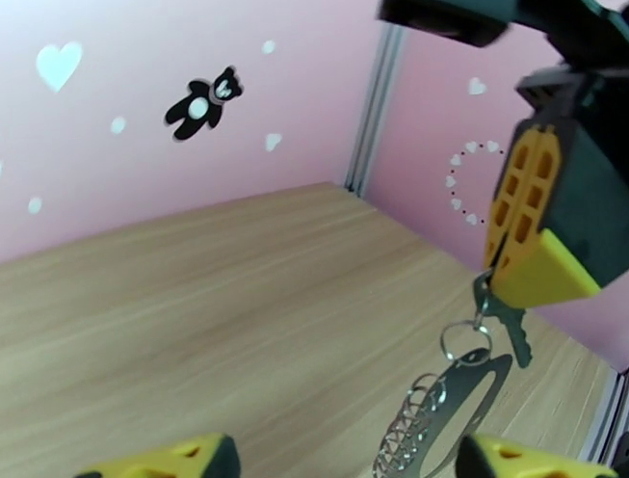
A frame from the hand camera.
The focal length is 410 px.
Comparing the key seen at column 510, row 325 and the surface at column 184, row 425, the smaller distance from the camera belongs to the key seen at column 510, row 325.
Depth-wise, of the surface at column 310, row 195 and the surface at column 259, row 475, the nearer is the surface at column 259, row 475.
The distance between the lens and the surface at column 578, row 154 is 10.0 centimetres.
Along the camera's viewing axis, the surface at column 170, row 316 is 45.9 centimetres out.
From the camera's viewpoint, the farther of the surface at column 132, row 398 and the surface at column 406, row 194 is the surface at column 406, row 194.
